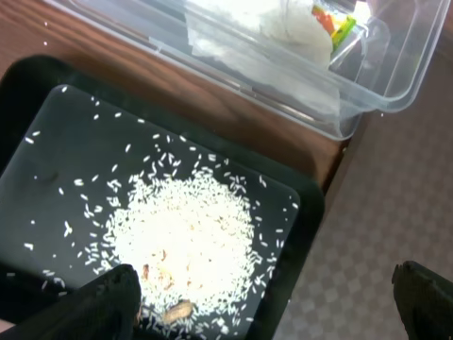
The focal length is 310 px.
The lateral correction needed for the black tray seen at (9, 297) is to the left.
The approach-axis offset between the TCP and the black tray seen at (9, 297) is 10.2 cm.
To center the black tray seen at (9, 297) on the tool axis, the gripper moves 20.3 cm left and 12.6 cm down.
